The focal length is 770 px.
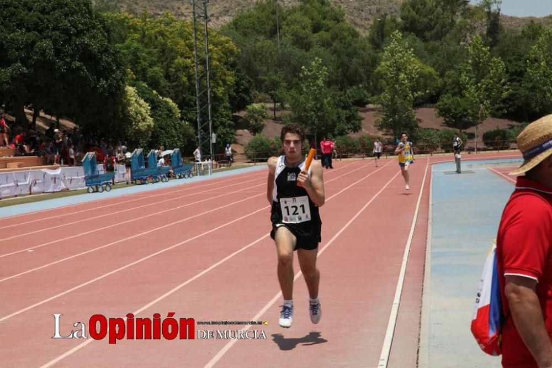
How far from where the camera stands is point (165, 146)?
55.0 meters

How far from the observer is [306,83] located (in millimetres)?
69500

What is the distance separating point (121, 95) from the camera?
154 feet

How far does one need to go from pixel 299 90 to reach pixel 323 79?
9980 mm

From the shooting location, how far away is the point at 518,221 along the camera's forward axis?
2949mm

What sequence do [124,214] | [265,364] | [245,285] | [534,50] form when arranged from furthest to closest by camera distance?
[534,50] > [124,214] > [245,285] > [265,364]

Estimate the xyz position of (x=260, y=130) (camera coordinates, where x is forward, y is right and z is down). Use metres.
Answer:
(74.69, -1.47, -5.18)

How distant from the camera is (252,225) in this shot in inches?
651

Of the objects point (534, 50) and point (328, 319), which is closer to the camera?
point (328, 319)

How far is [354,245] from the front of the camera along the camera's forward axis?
13.0 meters

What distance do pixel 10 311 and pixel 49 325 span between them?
3.52 ft

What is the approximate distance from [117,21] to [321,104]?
1887 cm

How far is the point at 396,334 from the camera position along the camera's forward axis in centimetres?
702

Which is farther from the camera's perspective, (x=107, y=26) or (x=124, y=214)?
(x=107, y=26)

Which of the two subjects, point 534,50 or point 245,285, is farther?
point 534,50

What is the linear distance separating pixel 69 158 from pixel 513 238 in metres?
36.4

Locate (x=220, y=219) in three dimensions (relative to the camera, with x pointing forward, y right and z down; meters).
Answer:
(18.19, -1.31, 0.84)

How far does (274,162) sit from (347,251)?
5.47 metres

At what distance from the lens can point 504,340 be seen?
312 cm

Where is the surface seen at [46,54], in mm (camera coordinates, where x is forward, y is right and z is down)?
(40500, -12084, -6820)

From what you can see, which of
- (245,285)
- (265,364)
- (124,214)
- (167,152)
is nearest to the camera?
(265,364)

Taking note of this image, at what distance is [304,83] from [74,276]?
60362 millimetres

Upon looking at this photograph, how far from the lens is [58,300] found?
360 inches
